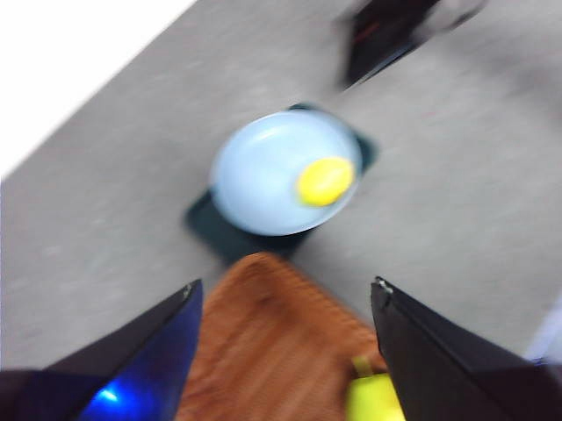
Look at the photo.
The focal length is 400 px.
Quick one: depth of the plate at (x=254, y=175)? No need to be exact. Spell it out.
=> twenty-four inches
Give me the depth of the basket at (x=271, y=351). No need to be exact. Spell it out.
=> nineteen inches
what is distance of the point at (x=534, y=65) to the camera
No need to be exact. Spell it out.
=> twenty-three inches
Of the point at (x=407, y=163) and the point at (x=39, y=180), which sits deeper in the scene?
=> the point at (x=39, y=180)
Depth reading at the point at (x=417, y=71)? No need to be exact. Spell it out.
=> twenty-five inches
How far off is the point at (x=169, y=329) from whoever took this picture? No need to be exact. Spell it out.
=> four inches
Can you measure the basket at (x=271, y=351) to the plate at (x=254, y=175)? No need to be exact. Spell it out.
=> ten inches
